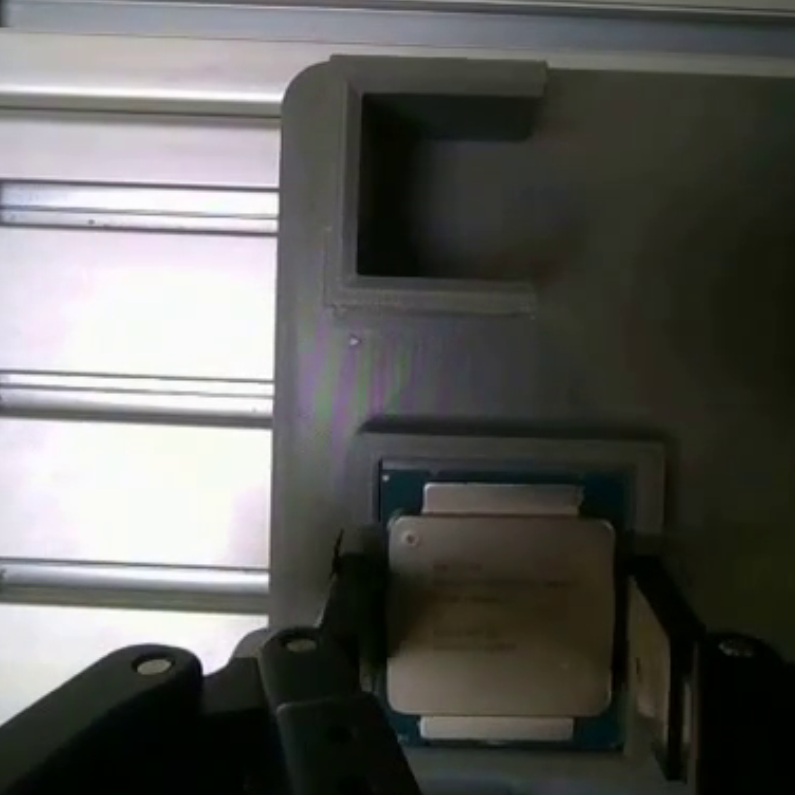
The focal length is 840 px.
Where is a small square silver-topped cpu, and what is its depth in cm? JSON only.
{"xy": [502, 603], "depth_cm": 15.5}
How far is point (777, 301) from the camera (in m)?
0.165
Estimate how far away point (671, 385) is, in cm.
16.6
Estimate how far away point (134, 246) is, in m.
0.172
